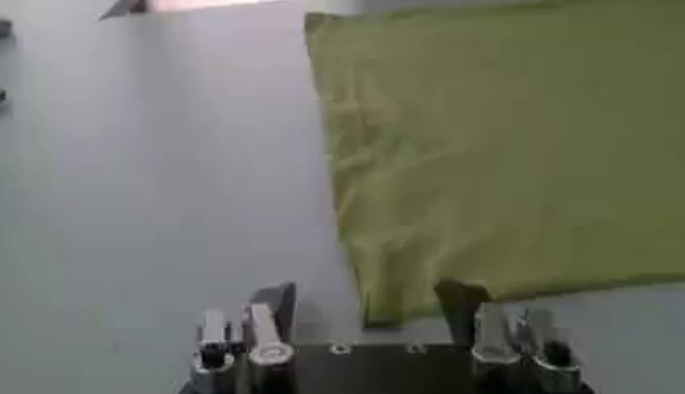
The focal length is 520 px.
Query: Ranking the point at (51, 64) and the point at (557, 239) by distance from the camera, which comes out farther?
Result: point at (51, 64)
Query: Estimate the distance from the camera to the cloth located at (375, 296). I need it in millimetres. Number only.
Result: 232
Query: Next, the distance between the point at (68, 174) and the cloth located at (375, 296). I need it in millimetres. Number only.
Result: 234
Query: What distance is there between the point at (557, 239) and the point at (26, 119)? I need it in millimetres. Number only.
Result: 407
